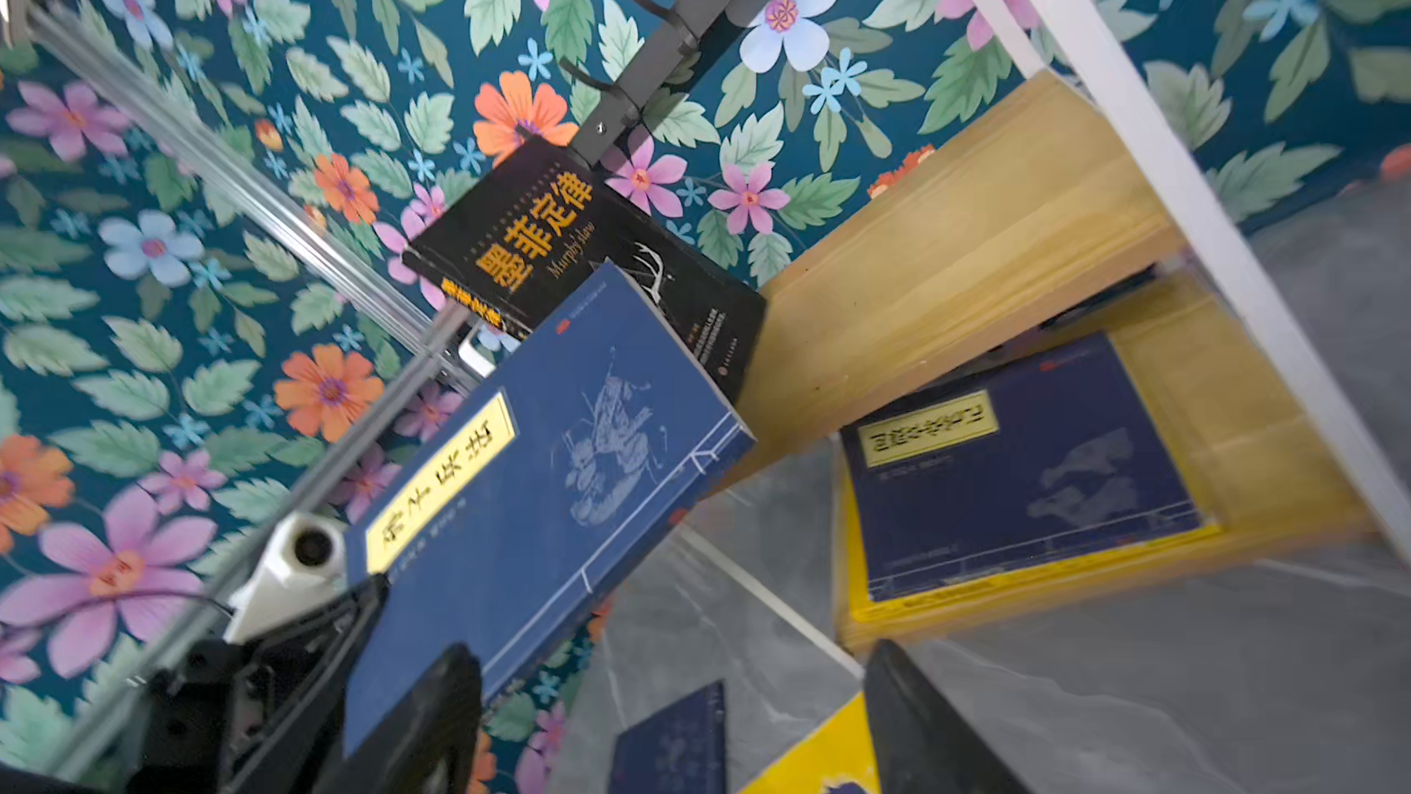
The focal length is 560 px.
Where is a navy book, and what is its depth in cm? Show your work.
Position in the image: (1007, 471)
Opposite edges: (992, 370), (1037, 563)
Apparent size = √((1037 - 992)² + (563 - 370)²) = 198 px
Real size ≈ 12.6 cm
Depth = focal length · real size / apparent size = 560 · 12.6 / 198 = 35.6 cm
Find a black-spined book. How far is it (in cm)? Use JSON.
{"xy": [541, 225], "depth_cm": 37.0}
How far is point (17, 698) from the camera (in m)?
0.454
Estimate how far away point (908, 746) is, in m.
0.082
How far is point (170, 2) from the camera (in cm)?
60.5
